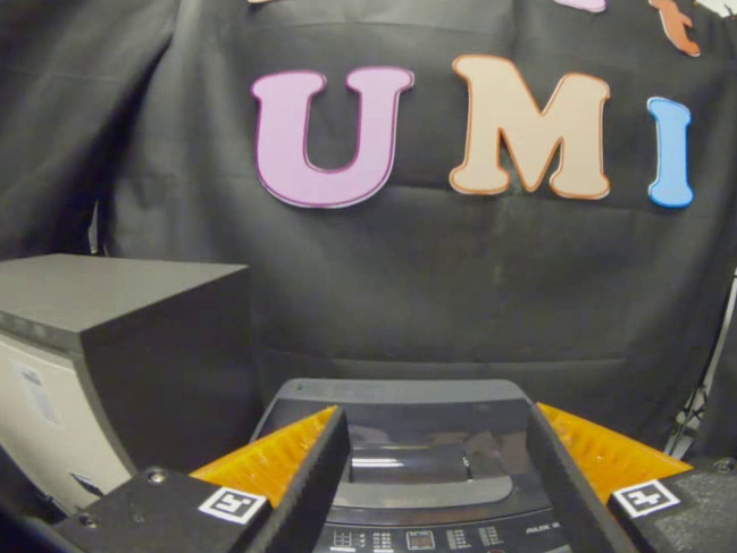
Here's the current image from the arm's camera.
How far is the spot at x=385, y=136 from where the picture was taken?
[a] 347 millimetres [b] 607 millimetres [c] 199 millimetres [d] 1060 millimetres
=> b
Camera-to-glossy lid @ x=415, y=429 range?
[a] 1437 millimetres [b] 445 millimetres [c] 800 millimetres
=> b
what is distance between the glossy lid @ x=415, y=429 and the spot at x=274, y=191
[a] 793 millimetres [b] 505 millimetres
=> b
